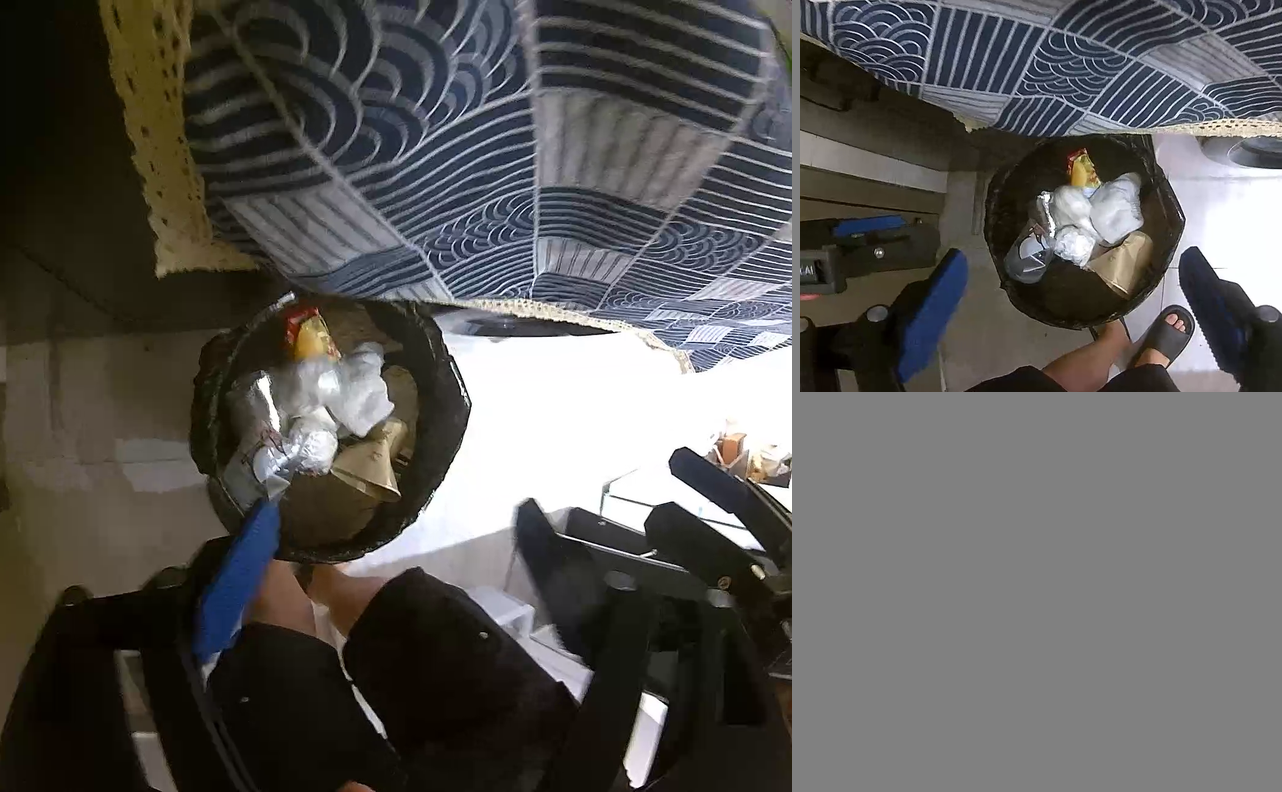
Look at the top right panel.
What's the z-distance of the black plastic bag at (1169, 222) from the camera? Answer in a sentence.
It's 13.0 inches away.

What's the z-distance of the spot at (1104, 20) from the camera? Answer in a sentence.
It's 6.4 inches away.

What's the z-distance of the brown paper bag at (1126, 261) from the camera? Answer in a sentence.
It's 14.5 inches away.

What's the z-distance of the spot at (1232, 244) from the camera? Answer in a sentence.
It's 28.6 inches away.

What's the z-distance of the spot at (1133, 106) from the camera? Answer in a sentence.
It's 10.2 inches away.

